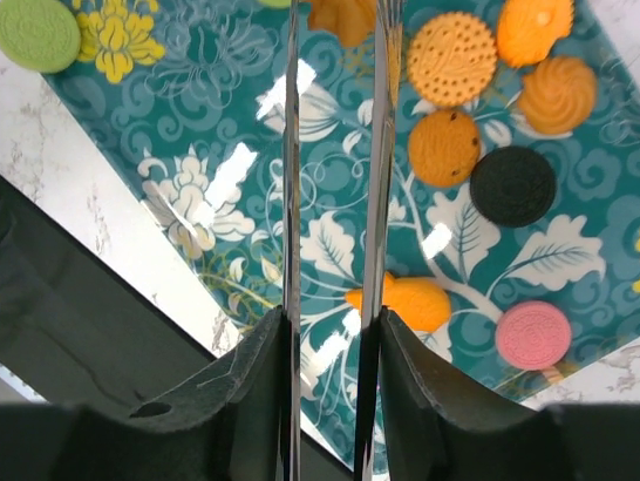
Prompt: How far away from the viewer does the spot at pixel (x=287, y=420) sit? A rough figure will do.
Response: Around 0.12 m

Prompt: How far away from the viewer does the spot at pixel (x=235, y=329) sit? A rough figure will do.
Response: Around 0.32 m

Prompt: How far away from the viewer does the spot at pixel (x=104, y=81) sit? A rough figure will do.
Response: Around 0.29 m

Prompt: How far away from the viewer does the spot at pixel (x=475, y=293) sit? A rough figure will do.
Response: Around 0.28 m

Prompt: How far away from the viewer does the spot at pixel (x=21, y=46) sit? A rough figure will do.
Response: Around 0.27 m

